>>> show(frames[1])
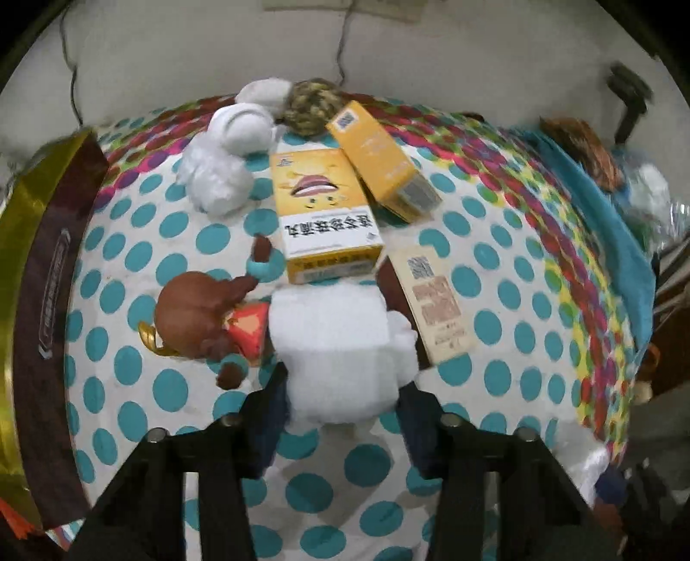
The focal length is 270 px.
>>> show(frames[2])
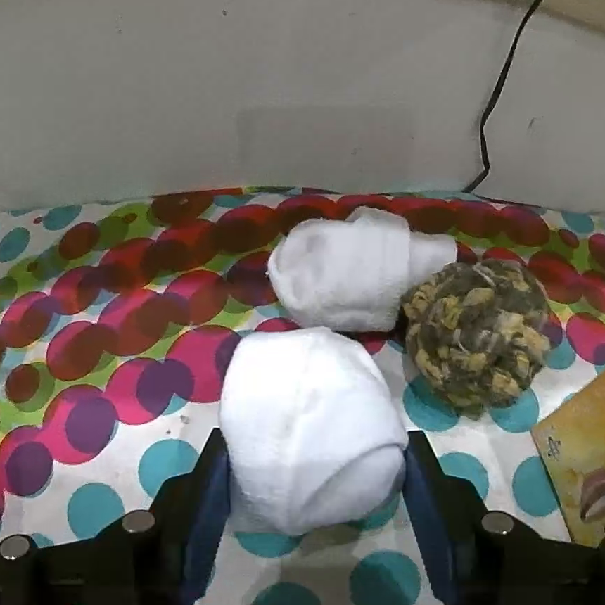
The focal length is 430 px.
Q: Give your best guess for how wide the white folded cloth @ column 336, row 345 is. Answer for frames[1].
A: Somewhere near 5.5 centimetres.
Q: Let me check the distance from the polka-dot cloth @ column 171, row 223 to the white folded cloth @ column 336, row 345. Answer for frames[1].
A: Roughly 15.1 centimetres.
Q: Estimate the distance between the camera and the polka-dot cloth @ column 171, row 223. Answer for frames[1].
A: Somewhere near 15.7 centimetres.
